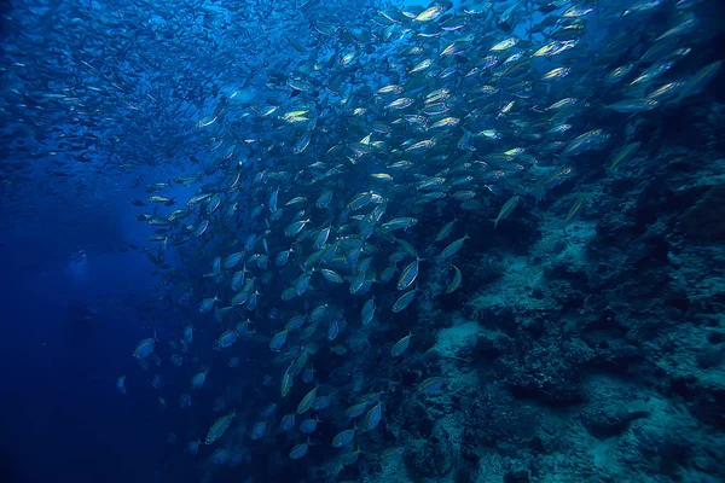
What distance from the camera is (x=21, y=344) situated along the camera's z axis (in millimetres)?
63719

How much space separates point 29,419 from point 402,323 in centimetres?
3878

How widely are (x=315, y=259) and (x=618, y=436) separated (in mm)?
5698

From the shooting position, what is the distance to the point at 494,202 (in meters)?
7.16

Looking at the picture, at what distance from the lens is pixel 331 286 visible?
10500 millimetres

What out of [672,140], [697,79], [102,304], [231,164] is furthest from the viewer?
[102,304]

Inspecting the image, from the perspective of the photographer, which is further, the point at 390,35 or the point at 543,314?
the point at 390,35

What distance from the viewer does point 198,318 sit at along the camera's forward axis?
784 inches

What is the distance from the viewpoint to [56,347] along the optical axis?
38500mm

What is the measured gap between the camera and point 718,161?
15.5 ft

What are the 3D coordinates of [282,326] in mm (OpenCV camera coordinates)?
(-3124, 3311, 11391)

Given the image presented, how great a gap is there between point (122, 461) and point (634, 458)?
26.8 m

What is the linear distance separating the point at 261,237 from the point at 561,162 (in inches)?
357

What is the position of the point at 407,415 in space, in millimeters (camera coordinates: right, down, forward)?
(902, 3475, 5832)

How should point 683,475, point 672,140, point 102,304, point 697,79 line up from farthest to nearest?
point 102,304 > point 672,140 > point 697,79 > point 683,475

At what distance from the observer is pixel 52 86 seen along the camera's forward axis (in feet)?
48.2

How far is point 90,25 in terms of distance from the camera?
38.4 ft

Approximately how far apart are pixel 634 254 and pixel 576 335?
1672mm

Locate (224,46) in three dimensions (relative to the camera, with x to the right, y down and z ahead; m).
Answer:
(-7.66, -10.80, 16.22)

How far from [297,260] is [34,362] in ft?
181

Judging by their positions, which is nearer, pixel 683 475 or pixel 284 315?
pixel 683 475

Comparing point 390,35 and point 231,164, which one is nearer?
point 390,35

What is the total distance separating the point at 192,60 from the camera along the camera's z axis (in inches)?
599
